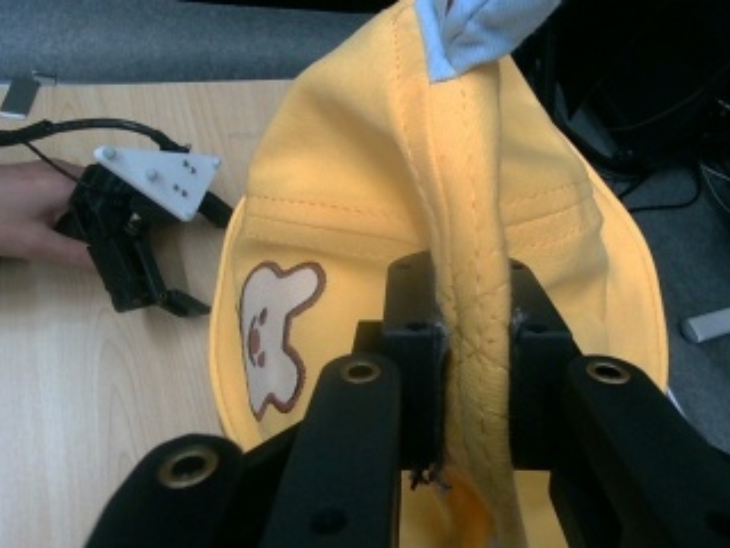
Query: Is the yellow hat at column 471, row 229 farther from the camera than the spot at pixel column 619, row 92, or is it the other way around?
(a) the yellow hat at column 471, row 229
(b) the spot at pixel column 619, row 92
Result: b
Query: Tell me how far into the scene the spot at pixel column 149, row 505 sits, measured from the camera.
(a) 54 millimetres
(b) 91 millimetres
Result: a
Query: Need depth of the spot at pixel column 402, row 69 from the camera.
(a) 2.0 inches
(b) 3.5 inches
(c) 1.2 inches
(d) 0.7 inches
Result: b
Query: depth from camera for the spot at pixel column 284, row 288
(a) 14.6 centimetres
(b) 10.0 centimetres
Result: a
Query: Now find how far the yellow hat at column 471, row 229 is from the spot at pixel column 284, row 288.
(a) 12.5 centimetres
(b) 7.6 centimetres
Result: b
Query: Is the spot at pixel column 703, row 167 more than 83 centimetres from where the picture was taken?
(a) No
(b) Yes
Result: b
